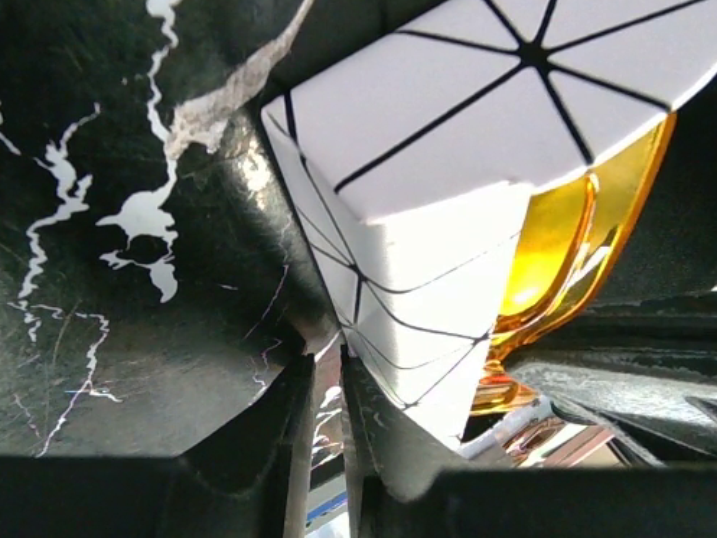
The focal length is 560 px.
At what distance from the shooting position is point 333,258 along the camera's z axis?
0.292 ft

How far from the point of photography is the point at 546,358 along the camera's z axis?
12.9 centimetres

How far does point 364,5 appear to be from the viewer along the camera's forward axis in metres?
0.071

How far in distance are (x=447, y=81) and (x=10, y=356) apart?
2.92 inches

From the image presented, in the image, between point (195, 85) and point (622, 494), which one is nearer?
point (622, 494)

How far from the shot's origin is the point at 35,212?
66 millimetres

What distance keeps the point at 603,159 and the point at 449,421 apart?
3.91 inches

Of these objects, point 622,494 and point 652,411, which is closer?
point 622,494

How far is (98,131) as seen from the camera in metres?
0.063

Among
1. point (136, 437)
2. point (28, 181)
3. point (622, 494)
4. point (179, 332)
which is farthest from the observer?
point (136, 437)

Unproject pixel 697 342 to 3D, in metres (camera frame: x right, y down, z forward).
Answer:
(0.074, 0.016, 0.125)

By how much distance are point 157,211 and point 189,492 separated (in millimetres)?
47

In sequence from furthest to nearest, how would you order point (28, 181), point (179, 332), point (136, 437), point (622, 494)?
1. point (136, 437)
2. point (179, 332)
3. point (28, 181)
4. point (622, 494)

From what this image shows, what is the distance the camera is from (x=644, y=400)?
116 mm

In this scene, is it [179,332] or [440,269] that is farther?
[179,332]

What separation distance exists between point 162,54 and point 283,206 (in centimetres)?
3.6

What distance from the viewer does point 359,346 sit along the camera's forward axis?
12.1 centimetres

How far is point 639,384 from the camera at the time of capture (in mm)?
112

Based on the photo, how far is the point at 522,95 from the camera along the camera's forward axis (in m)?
0.067

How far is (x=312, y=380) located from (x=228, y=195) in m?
0.065

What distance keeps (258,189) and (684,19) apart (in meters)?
0.059

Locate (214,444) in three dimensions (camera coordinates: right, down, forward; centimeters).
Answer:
(-2.2, 2.7, 8.3)

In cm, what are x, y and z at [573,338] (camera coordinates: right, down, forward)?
(5.0, 1.6, 13.3)
